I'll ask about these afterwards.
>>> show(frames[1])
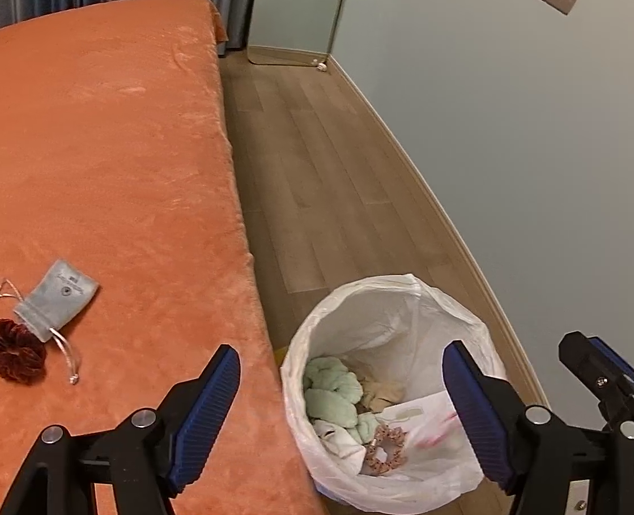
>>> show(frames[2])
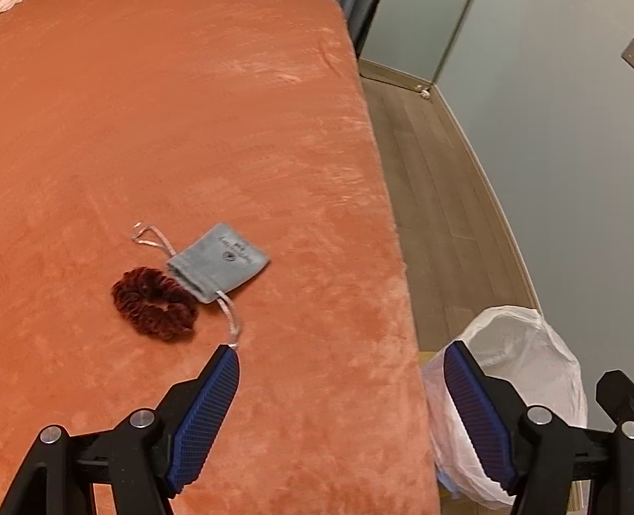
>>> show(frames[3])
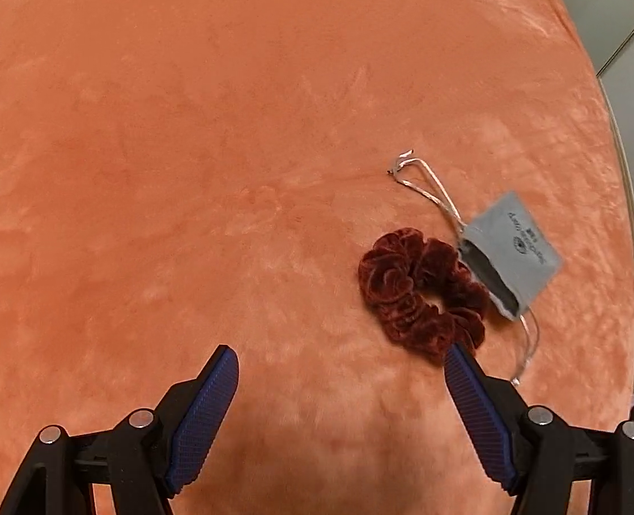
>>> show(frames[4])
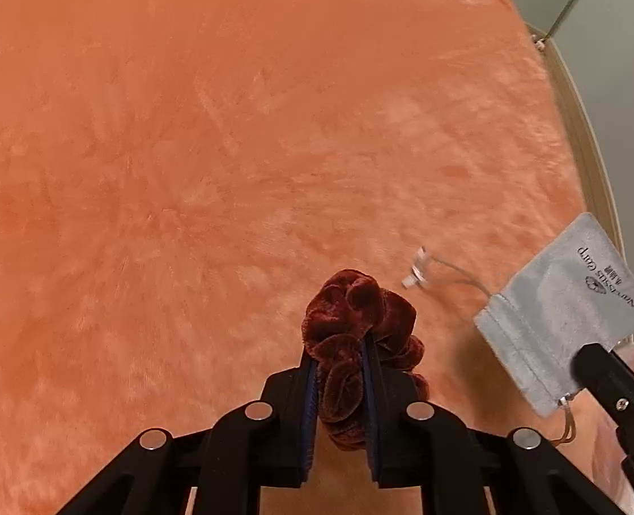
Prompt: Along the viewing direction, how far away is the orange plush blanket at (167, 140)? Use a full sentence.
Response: Measured from the camera, the orange plush blanket at (167, 140) is 0.234 m away.

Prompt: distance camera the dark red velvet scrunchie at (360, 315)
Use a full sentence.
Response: Looking through the camera, the dark red velvet scrunchie at (360, 315) is about 0.114 m away.

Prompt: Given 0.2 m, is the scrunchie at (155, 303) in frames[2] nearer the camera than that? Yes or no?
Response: no

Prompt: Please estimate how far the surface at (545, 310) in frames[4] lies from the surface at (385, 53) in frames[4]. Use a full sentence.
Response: The segment joining the surface at (545, 310) in frames[4] and the surface at (385, 53) in frames[4] has a length of 0.287 m.

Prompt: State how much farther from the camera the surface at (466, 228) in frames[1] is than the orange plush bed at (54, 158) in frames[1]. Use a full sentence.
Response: The depth of the surface at (466, 228) in frames[1] minus the depth of the orange plush bed at (54, 158) in frames[1] comes out to 0.691 m.

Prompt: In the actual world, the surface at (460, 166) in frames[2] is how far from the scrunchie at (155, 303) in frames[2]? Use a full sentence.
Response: Between the surface at (460, 166) in frames[2] and the scrunchie at (155, 303) in frames[2], the distance is 1.543 m.

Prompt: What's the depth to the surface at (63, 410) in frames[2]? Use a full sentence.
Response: From the lens, the surface at (63, 410) in frames[2] is about 0.237 m away.

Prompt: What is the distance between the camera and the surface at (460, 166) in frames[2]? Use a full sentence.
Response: The surface at (460, 166) in frames[2] sits 1.518 m from the camera.

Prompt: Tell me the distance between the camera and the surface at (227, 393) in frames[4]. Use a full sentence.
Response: The distance from the camera to the surface at (227, 393) in frames[4] is 0.187 m.

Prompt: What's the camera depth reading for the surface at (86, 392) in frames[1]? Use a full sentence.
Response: Looking through the camera, the surface at (86, 392) in frames[1] is about 0.268 m away.

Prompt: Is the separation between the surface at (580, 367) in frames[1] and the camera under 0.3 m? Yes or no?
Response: yes

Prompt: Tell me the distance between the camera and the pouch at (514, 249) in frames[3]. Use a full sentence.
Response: The depth of the pouch at (514, 249) in frames[3] is 0.228 m.

